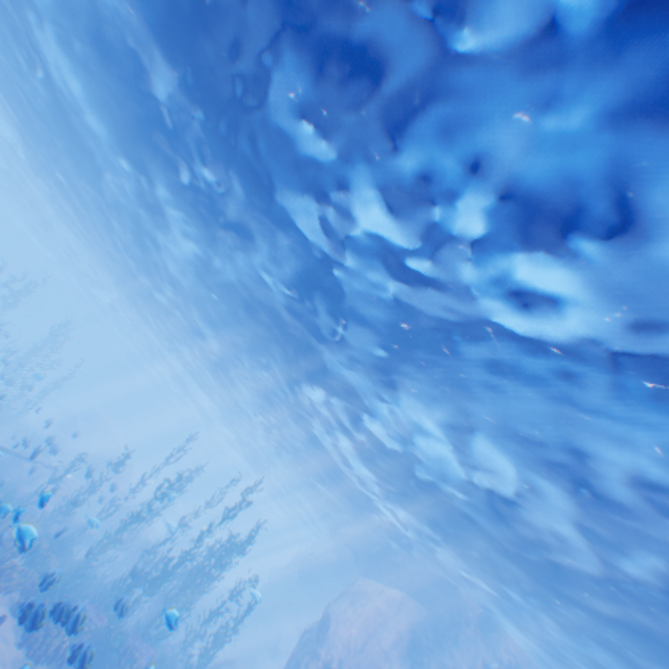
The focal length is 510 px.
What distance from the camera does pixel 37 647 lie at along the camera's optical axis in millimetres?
13562

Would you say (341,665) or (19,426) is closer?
(341,665)

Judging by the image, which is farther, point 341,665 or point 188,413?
point 188,413

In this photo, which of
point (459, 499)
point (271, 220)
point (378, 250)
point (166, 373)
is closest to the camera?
point (378, 250)

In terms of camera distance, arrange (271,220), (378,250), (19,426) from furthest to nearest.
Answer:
(19,426), (271,220), (378,250)

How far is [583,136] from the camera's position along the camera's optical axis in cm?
684

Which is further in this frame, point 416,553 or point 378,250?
point 416,553

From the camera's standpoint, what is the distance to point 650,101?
609 cm

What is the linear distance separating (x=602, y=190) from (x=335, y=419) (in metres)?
15.8

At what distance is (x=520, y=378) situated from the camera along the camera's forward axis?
1083 centimetres

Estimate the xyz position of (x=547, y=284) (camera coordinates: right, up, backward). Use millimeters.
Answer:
(3457, 786, -8748)

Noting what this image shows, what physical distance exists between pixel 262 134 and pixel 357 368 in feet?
25.1

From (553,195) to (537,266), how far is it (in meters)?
1.35

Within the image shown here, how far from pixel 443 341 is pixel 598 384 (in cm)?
344

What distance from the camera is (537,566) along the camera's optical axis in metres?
16.3

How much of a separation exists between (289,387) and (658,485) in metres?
15.8

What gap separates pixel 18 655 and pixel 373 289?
1414 cm

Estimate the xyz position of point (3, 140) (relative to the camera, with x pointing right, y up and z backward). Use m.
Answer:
(-22.58, 13.10, -34.10)

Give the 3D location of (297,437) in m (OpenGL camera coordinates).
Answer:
(-2.20, -5.93, -28.64)

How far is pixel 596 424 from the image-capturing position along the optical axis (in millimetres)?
10074

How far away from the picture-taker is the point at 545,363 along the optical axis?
10000mm

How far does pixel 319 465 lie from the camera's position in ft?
96.1

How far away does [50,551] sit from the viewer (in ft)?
59.4
